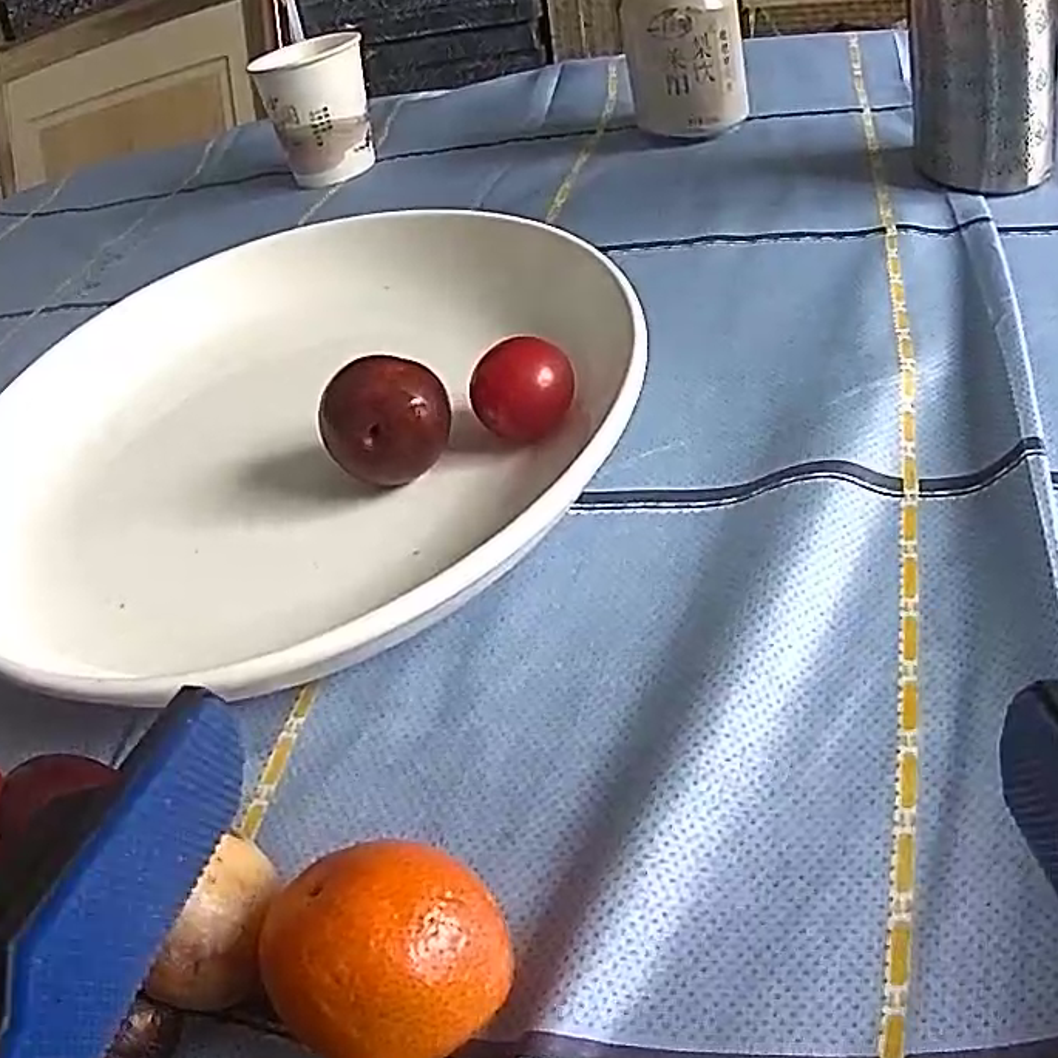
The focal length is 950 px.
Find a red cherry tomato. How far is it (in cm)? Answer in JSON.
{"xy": [522, 386], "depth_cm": 28.0}
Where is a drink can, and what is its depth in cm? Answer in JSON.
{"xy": [686, 53], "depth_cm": 47.5}
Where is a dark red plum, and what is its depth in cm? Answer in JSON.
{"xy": [385, 420], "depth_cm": 26.7}
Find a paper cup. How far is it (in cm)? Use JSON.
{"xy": [314, 107], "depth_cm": 52.1}
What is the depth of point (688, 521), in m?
0.267
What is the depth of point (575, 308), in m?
0.328
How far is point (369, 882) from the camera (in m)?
0.146
